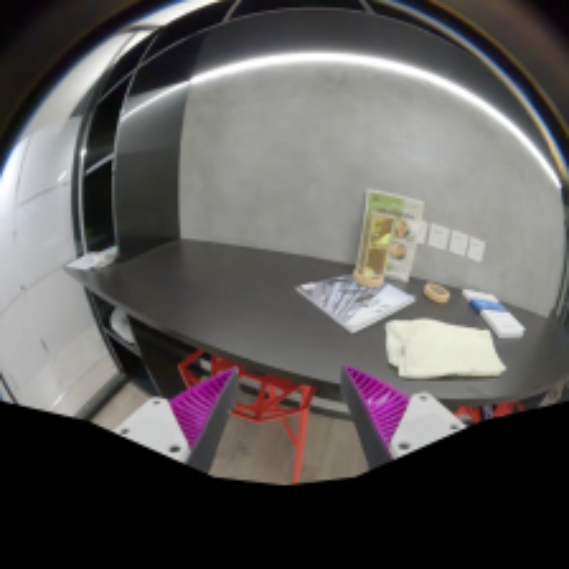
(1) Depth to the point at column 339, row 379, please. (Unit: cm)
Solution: About 34.8 centimeters.
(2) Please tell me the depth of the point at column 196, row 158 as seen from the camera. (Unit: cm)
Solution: About 90.1 centimeters.
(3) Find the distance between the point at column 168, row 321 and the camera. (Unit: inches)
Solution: About 17.9 inches.
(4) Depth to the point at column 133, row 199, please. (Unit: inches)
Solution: About 29.4 inches.
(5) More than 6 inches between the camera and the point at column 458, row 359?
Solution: Yes.
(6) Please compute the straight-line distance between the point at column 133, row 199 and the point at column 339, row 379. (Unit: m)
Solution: About 1.005 meters.
